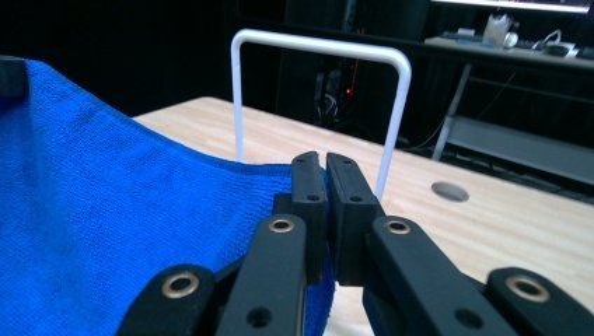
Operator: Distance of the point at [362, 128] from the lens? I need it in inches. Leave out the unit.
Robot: 80.2
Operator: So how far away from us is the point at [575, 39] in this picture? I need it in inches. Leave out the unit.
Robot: 56.8
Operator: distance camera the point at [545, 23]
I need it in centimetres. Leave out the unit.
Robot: 147.4
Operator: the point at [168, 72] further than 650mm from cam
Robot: yep
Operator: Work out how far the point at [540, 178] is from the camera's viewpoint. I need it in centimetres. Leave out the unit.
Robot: 175.6
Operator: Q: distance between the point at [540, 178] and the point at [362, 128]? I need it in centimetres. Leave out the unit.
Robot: 106.9
